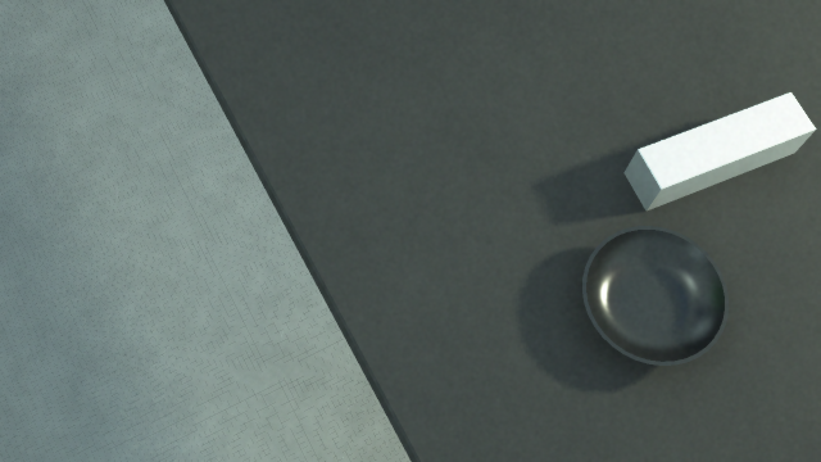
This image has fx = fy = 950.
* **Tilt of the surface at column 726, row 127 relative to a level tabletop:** 0 degrees
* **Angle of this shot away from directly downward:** 24 degrees
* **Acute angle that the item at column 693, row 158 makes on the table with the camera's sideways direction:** 24 degrees
